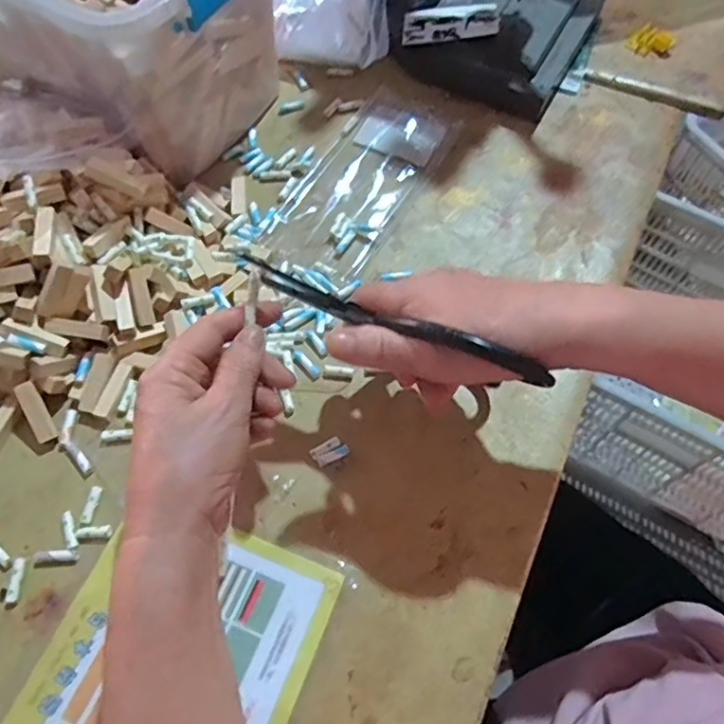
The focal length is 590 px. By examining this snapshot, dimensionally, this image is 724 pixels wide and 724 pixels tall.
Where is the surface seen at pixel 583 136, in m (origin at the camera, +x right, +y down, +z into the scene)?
(0.195, -0.198, 0.517)

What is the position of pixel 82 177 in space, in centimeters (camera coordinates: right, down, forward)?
(-19.4, -12.8, 40.8)

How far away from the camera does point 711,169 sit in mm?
1117

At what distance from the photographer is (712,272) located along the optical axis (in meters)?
1.121

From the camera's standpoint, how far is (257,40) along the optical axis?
475mm

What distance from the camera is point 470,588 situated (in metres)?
0.345

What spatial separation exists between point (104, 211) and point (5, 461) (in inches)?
7.19

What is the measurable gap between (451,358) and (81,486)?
0.823 ft

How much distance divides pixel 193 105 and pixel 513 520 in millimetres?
378

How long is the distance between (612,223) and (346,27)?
0.301 m

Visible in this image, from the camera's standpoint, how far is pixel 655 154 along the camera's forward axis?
19.76 inches

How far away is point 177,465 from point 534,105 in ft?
1.433

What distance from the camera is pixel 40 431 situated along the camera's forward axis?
0.382 metres

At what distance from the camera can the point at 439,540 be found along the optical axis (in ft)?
1.178

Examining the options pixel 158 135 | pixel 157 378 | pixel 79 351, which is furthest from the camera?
pixel 158 135

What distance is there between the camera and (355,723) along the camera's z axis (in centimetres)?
31.6

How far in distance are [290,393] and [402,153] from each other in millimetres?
243

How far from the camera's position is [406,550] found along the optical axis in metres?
0.355

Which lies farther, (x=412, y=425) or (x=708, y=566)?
(x=708, y=566)

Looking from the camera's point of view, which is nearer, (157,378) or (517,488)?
(157,378)

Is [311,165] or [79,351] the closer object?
[79,351]

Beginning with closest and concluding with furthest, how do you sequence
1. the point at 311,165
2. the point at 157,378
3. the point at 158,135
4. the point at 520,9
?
the point at 157,378 → the point at 158,135 → the point at 311,165 → the point at 520,9

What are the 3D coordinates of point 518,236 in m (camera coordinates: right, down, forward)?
(0.125, -0.100, 0.467)
